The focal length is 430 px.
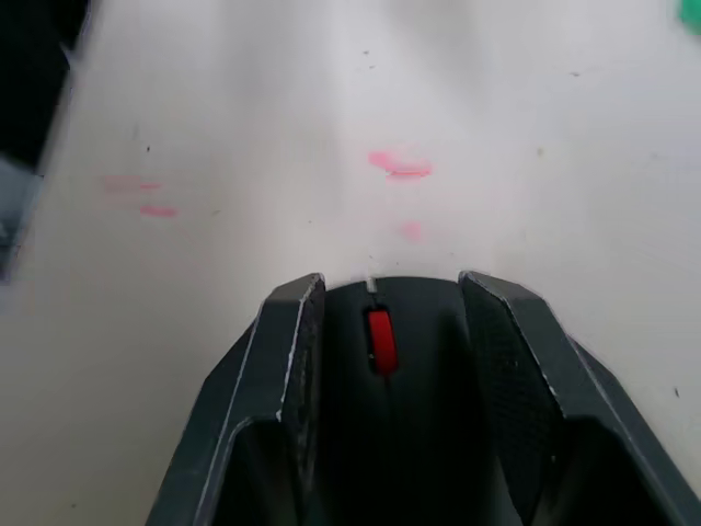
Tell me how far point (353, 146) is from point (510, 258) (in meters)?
0.060

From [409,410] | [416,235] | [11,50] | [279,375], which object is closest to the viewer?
[279,375]

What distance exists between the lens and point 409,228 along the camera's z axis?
4.93 inches

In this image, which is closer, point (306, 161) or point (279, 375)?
point (279, 375)

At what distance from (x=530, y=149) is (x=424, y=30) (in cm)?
6.2

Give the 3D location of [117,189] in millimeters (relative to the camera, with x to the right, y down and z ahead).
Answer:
(-76, -23, 138)

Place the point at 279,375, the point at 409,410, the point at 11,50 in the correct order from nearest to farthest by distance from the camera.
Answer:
the point at 279,375
the point at 409,410
the point at 11,50

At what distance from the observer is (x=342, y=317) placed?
0.101 meters

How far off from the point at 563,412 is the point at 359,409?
0.144 feet

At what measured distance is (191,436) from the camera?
2.24 inches

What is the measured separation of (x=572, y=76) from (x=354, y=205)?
89mm

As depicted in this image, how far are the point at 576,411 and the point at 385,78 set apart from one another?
12.6 centimetres

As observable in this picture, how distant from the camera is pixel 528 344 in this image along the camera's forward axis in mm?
64

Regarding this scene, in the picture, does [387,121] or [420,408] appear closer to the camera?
[420,408]

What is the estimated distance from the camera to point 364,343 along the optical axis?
97mm

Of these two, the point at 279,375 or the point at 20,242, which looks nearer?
the point at 279,375

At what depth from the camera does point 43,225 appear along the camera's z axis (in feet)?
0.442

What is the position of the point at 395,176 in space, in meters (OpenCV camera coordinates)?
(0.014, -0.026, 0.133)

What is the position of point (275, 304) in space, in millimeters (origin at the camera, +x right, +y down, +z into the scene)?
(-13, 8, 75)

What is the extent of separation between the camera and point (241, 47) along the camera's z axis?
0.159 m

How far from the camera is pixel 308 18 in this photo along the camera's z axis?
16.3cm

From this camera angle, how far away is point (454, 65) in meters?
0.149

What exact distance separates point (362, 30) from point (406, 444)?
0.143m
